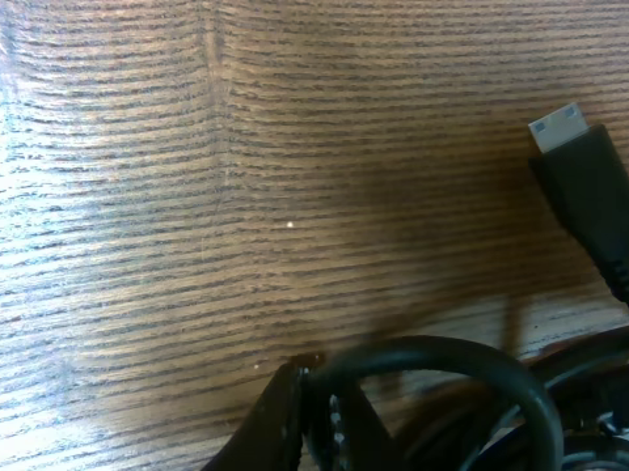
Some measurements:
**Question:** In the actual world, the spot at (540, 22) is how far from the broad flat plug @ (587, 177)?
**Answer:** 0.038 m

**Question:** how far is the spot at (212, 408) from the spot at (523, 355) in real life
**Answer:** 0.081 m

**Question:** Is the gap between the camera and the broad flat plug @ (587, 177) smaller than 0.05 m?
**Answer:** nope

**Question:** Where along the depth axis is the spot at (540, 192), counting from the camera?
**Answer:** 0.106 m

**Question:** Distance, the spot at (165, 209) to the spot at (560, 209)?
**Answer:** 0.087 m

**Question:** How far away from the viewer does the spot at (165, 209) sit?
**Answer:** 0.086 m

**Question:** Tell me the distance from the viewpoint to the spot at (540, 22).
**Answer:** 0.098 m

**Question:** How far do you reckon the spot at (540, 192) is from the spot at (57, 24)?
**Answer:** 0.111 m

